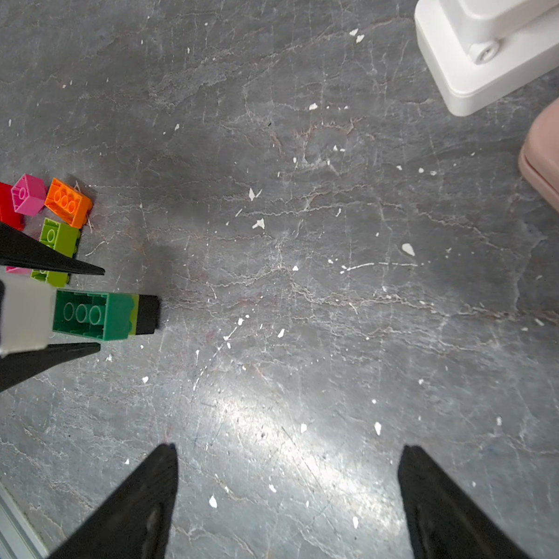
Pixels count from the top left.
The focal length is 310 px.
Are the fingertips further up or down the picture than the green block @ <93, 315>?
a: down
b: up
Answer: a: down
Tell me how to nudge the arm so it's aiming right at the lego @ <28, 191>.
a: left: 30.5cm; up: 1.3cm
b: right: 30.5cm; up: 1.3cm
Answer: a: left: 30.5cm; up: 1.3cm
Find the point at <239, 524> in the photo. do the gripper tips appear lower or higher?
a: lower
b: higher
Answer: b: higher
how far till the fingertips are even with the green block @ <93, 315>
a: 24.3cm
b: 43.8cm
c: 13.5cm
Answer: c: 13.5cm
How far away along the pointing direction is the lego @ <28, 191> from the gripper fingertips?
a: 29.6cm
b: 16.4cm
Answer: a: 29.6cm
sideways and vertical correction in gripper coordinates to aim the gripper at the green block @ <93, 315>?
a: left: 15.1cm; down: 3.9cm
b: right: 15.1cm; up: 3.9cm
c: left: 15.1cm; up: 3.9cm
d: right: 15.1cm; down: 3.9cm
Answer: a: left: 15.1cm; down: 3.9cm
